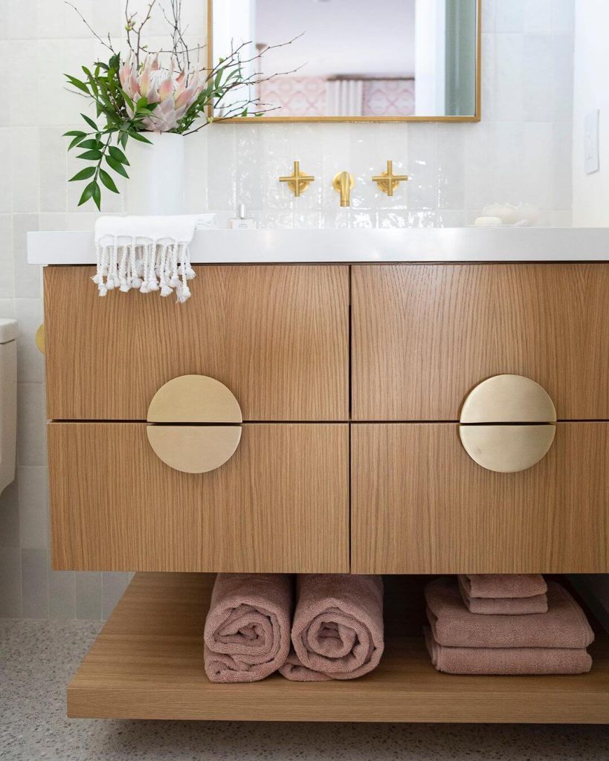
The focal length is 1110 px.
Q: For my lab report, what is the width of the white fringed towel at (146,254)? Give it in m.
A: Best guess: 0.142 metres.
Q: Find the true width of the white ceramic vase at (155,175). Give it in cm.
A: About 10.5 centimetres across.
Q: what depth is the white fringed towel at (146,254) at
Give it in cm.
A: Roughly 169.6 centimetres.
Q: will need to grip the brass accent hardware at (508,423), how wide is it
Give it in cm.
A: roughly 15.0 centimetres
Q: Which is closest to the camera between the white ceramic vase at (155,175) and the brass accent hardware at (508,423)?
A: I'd say the brass accent hardware.
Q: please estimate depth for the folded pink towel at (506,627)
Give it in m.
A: Close to 1.828 metres.
